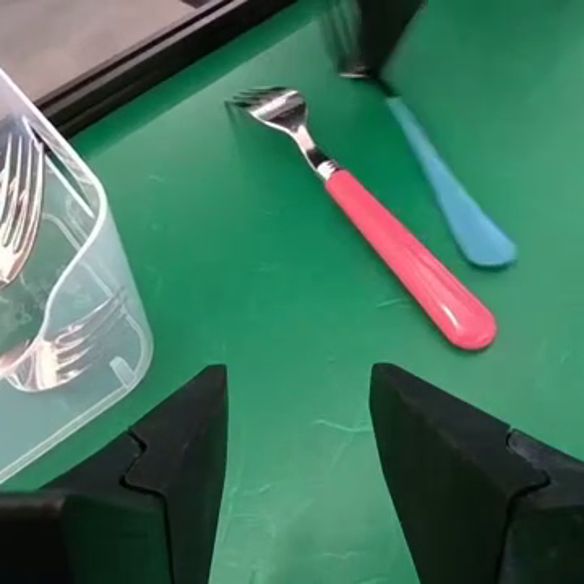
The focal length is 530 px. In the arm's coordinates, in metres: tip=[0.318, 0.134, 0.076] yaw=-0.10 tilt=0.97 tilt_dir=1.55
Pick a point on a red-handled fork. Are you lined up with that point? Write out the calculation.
Red-handled fork: pixel (393, 258)
Spot straight below the gripper: (308, 495)
Error right in the picture ≈ 0.039 m
Error up in the picture ≈ 0.088 m
Picture right, in the arm's axes = (cos(yaw), sin(yaw)) = (cos(-0.10), sin(-0.10)) = (0.995, -0.100)
Picture up, in the arm's axes = (-sin(yaw), cos(yaw)) = (0.100, 0.995)
Move = error right * picture right + error up * picture up = 0.039 * (0.995, -0.100) + 0.088 * (0.100, 0.995) = (0.048, 0.084) m
Target = tip + move = (0.318, 0.134) + (0.048, 0.084) = (0.366, 0.218) m
Length of the move = sqrt(0.048^2 + 0.084^2) = 0.097 m
Lined up (within 0.02 m)? 0.097 >= 0.02, so no
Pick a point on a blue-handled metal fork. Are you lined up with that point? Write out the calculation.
Blue-handled metal fork: pixel (440, 192)
Spot straight below the gripper: (308, 495)
Error right in the picture ≈ 0.067 m
Error up in the picture ≈ 0.131 m
Picture right, in the arm's axes = (cos(yaw), sin(yaw)) = (cos(-0.10), sin(-0.10)) = (0.995, -0.100)
Picture up, in the arm's axes = (-sin(yaw), cos(yaw)) = (0.100, 0.995)
Move = error right * picture right + error up * picture up = 0.067 * (0.995, -0.100) + 0.131 * (0.100, 0.995) = (0.080, 0.124) m
Target = tip + move = (0.318, 0.134) + (0.080, 0.124) = (0.398, 0.258) m
Length of the move = sqrt(0.080^2 + 0.124^2) = 0.148 m
Lined up (within 0.02 m)? 0.148 >= 0.02, so no
